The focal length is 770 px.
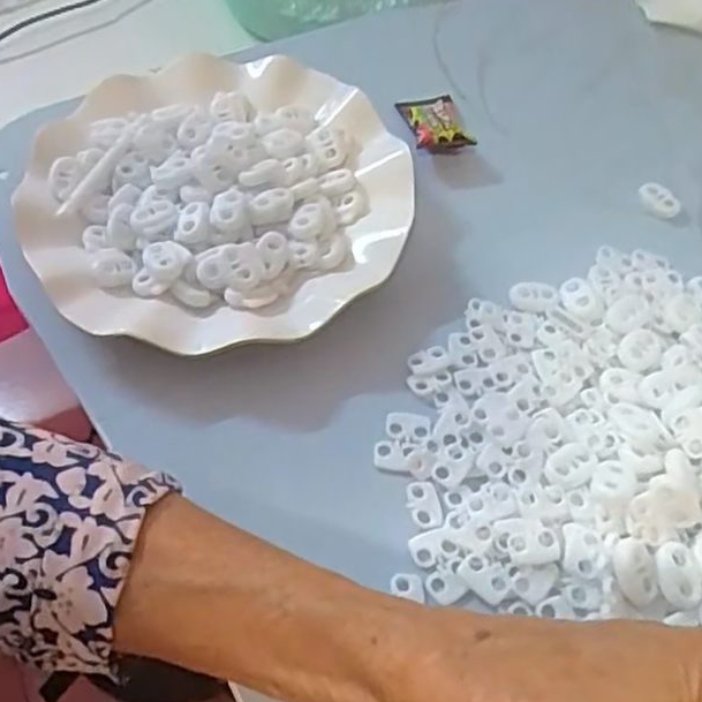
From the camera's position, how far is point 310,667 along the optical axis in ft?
0.75

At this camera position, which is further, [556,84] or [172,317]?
[556,84]

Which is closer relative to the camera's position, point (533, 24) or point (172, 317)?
point (172, 317)

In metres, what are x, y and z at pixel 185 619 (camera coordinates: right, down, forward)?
(-0.051, 0.081, 0.235)

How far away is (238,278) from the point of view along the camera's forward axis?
325mm

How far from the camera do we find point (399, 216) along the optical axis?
0.36m

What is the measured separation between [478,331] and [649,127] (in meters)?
0.18

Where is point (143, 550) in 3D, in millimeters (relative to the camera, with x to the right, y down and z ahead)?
(-66, 63, 242)

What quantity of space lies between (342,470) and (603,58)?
0.30 meters

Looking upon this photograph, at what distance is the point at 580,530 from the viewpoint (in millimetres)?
294

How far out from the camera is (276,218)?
0.35 meters

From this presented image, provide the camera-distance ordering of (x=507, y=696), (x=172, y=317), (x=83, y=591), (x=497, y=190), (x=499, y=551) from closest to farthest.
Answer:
(x=507, y=696) < (x=83, y=591) < (x=499, y=551) < (x=172, y=317) < (x=497, y=190)

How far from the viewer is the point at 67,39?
0.60 meters

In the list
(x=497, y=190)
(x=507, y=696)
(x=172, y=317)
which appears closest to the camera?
(x=507, y=696)

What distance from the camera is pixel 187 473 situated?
307 mm

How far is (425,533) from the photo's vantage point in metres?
0.29

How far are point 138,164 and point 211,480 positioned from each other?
0.16 metres

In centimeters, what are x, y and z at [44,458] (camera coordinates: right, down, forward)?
(-10.6, 3.7, 26.1)

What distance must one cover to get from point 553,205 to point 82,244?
0.23 m

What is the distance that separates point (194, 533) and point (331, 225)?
16.6 cm

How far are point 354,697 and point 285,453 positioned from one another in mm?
109

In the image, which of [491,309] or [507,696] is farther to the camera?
[491,309]

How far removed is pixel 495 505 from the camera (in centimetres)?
29.9
